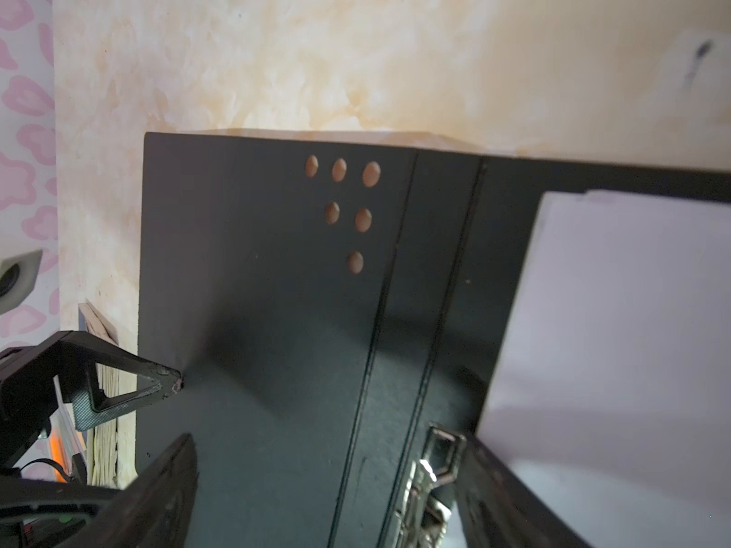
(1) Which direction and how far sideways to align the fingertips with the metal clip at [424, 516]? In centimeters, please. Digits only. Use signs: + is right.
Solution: 3
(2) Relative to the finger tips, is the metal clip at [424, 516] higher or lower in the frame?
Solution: lower
